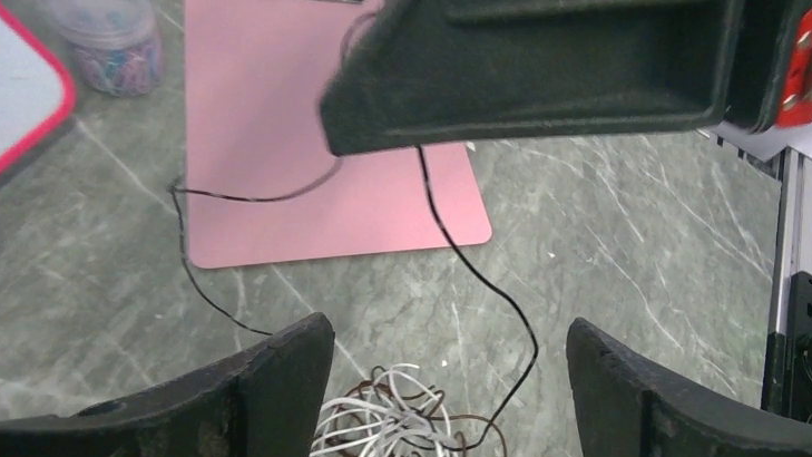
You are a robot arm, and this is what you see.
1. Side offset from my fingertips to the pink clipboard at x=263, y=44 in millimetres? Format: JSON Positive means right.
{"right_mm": -175}
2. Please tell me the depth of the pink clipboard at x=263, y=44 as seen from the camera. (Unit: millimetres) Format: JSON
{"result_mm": 414}
